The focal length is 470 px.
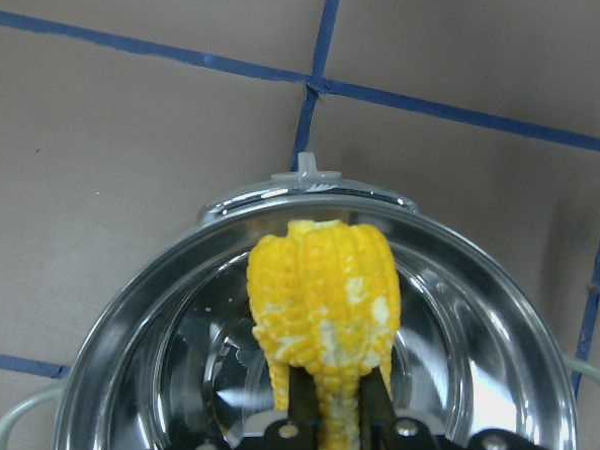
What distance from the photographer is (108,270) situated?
0.336 m

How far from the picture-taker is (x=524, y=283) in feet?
1.154

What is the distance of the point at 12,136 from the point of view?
1.079 ft

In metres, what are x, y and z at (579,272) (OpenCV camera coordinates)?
(0.210, 0.036, 0.354)

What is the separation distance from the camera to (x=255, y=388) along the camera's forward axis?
0.956 feet

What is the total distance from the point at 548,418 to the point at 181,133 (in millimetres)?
281

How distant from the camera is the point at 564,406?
0.735ft

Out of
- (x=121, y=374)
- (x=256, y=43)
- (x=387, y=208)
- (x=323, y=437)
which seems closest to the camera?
(x=323, y=437)

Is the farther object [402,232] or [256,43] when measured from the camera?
[256,43]

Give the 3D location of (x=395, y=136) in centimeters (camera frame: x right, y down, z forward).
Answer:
(6.9, -6.5, 34.2)

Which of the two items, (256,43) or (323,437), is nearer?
(323,437)

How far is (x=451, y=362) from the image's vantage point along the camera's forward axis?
0.880 feet

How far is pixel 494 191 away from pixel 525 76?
87 millimetres

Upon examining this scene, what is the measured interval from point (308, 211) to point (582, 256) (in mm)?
268

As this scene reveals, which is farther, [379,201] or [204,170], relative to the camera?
[204,170]

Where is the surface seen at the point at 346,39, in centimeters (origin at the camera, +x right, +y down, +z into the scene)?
(3.3, -13.3, 33.7)

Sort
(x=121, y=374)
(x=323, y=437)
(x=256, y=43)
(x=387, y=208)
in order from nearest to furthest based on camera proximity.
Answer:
1. (x=323, y=437)
2. (x=387, y=208)
3. (x=121, y=374)
4. (x=256, y=43)

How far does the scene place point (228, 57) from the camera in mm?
333

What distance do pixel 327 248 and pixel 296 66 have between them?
0.231m

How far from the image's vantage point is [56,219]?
13.12 inches

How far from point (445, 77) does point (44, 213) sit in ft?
1.001

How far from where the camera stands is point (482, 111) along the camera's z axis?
34.4 centimetres

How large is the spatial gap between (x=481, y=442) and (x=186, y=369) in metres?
0.186
